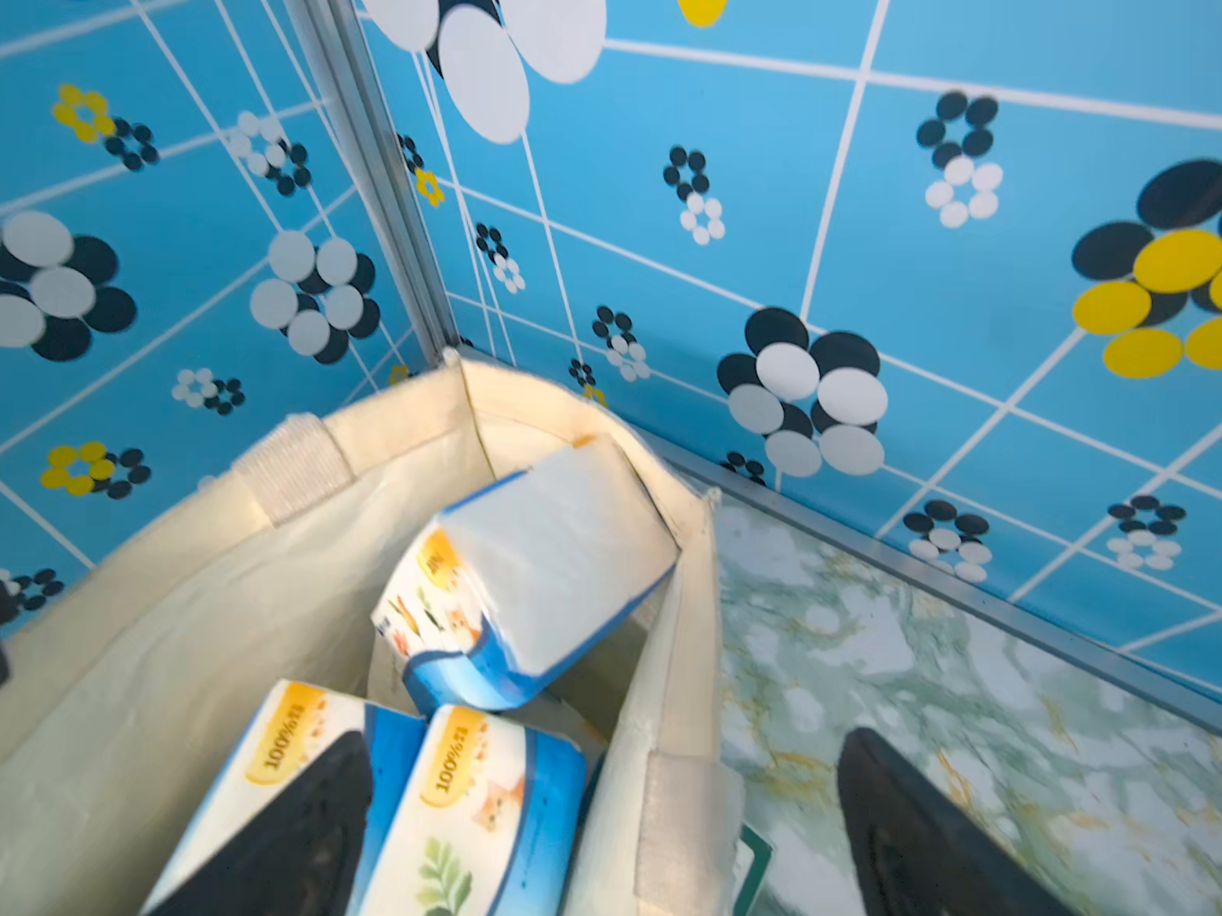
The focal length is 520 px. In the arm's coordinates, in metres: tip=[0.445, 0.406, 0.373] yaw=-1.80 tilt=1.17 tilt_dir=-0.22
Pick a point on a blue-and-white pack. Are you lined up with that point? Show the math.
Blue-and-white pack: pixel (528, 570)
Where the gripper would land if lowered vertically: (603, 840)
Error right in the picture ≈ -0.027 m
Error up in the picture ≈ 0.076 m
Picture right, in the arm's axes = (cos(yaw), sin(yaw)) = (cos(-1.80), sin(-1.80)) = (-0.227, -0.974)
Picture up, in the arm's axes = (-sin(yaw), cos(yaw)) = (0.974, -0.227)
Move = error right · picture right + error up · picture up = -0.027 · (-0.227, -0.974) + 0.076 · (0.974, -0.227) = (0.080, 0.009) m
Target = tip + move = (0.445, 0.406) + (0.080, 0.009) = (0.525, 0.415) m
Length of the move = √(0.080² + 0.009²) = 0.081 m
Lined up (within 0.02 m)? 0.081 ≥ 0.02, so no
